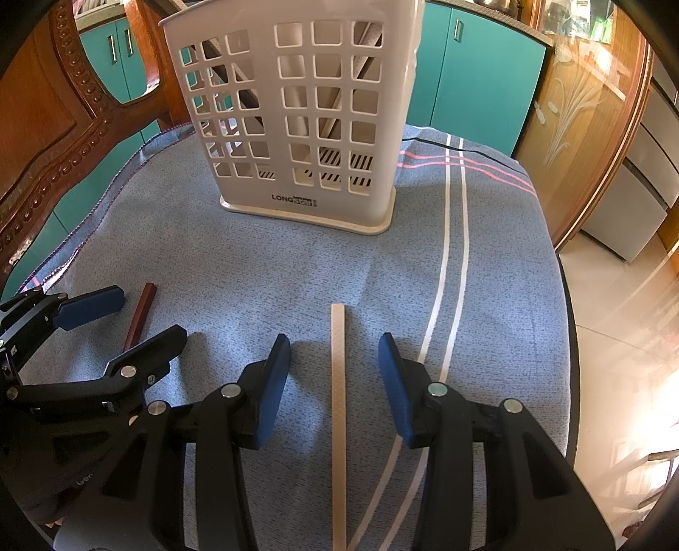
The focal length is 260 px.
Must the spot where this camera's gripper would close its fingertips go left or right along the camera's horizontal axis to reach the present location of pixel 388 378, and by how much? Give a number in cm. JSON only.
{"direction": "right", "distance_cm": 2.1}

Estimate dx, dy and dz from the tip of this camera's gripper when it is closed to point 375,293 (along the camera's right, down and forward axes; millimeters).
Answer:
(21, -27, 11)

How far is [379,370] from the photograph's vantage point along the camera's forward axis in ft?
0.382

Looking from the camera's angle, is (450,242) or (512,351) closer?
(512,351)

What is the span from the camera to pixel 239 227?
171 millimetres

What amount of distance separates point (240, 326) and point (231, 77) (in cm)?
13.4

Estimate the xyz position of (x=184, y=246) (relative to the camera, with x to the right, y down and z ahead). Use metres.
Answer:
(-0.106, -0.020, 0.161)

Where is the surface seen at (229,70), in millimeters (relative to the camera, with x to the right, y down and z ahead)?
(-54, -105, 94)

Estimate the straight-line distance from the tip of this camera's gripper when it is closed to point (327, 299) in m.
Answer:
0.027

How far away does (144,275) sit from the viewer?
147 mm

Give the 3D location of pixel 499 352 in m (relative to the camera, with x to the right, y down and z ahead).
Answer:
(0.087, 0.040, 0.113)

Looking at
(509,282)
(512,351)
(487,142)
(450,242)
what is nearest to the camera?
(512,351)

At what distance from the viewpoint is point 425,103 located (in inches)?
36.76

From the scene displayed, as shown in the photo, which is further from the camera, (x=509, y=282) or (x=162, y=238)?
(x=162, y=238)

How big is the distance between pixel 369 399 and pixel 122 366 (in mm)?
111

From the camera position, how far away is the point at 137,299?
0.137 metres

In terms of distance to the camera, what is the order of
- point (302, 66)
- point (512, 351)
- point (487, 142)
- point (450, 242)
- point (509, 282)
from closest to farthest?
1. point (302, 66)
2. point (512, 351)
3. point (509, 282)
4. point (450, 242)
5. point (487, 142)

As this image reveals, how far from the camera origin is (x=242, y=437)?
0.061 metres

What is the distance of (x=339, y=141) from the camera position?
121mm

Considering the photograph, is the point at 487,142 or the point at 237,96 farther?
the point at 487,142

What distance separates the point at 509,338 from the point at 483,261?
2.06 inches

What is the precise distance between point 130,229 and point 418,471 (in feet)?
0.830

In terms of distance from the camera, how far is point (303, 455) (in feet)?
0.306

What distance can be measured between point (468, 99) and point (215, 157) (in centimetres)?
118.2

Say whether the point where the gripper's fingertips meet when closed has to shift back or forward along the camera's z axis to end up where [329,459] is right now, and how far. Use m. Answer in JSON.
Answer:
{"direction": "back", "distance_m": 0.037}

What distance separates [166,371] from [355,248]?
0.127 metres

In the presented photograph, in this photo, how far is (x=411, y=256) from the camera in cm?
15.4
